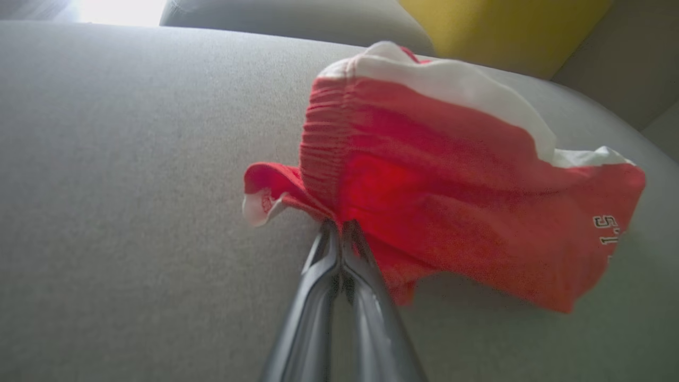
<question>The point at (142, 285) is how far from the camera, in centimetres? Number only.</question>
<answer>11.2</answer>
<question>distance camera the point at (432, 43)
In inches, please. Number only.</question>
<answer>24.2</answer>
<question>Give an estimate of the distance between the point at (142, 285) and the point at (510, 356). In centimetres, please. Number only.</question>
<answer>18.8</answer>
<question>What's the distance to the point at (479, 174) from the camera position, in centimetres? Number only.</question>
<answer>12.5</answer>
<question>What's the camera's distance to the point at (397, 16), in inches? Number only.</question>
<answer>22.9</answer>
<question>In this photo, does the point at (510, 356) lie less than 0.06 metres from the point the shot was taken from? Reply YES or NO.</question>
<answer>NO</answer>
